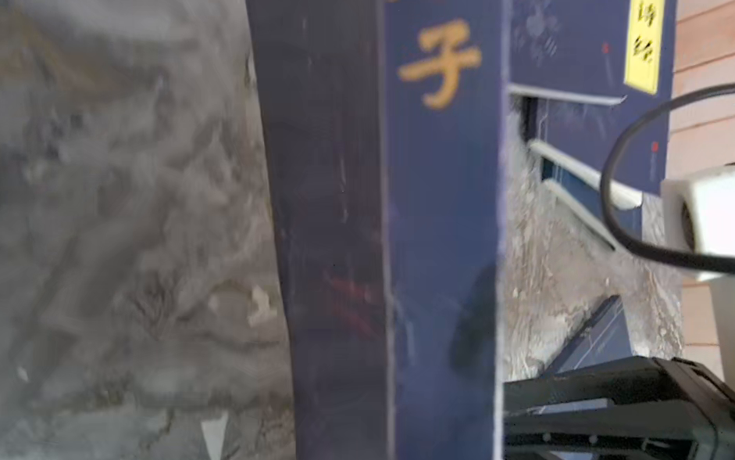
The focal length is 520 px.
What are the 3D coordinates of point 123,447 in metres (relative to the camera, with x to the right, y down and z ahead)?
(-0.076, 0.065, 0.174)

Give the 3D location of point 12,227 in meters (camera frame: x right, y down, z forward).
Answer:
(-0.098, 0.001, 0.166)

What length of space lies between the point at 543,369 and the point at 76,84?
286 mm

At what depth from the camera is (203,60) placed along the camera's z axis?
0.689 feet

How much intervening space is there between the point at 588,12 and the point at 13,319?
367mm

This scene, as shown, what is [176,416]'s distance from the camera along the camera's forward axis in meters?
0.185

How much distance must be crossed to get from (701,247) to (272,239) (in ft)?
0.503

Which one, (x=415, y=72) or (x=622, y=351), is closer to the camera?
(x=415, y=72)

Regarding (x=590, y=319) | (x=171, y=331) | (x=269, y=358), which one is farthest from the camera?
(x=590, y=319)

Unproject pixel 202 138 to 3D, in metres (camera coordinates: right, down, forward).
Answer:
(-0.057, -0.029, 0.205)

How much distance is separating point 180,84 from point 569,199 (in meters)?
0.270

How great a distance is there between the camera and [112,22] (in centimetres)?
19.2

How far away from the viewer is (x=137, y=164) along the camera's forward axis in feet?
0.622

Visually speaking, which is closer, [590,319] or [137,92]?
[137,92]

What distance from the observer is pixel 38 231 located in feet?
0.557

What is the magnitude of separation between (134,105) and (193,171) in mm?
26

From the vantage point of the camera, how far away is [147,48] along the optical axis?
19.7 centimetres

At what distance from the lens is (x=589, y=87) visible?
0.357 m

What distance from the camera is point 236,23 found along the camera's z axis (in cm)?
22.0

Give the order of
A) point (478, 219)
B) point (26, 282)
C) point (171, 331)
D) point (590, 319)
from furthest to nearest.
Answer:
point (590, 319), point (171, 331), point (26, 282), point (478, 219)

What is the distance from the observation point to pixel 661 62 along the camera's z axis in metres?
0.397

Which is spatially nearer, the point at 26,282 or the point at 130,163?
the point at 26,282

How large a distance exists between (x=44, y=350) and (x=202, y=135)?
8.3cm
